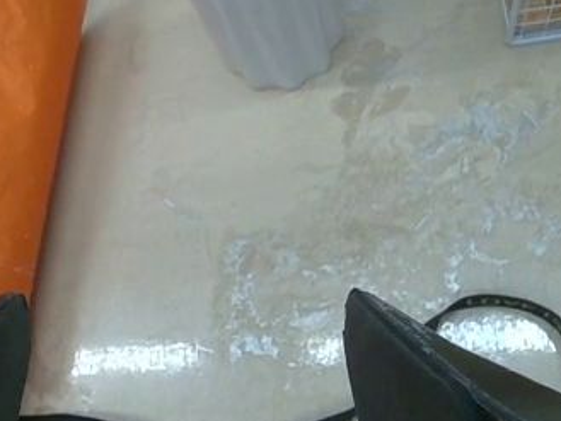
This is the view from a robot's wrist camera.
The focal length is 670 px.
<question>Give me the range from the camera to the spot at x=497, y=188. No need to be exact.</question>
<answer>~40 centimeters</answer>
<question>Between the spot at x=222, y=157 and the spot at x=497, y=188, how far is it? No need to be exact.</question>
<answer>~17 centimeters</answer>
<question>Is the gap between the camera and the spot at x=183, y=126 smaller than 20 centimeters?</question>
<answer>No</answer>
